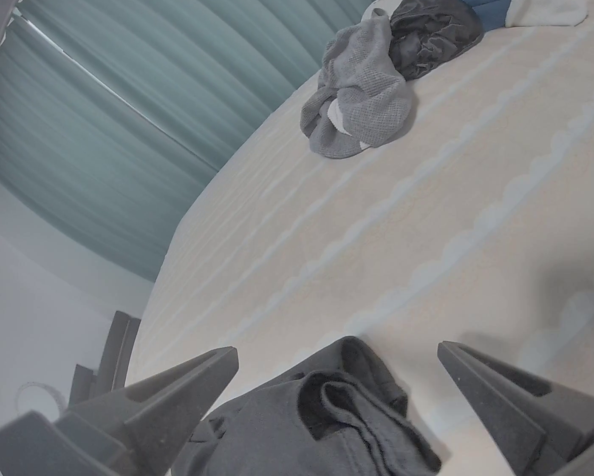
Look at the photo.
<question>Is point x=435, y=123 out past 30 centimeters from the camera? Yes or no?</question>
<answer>No</answer>
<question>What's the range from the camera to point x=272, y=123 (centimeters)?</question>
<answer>83.5 centimeters</answer>
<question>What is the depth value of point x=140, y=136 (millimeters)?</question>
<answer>1315 millimeters</answer>
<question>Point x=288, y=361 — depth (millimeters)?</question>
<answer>173 millimeters</answer>
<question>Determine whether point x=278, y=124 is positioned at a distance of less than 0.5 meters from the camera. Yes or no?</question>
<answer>No</answer>
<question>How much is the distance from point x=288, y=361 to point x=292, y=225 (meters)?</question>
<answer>0.158 meters</answer>
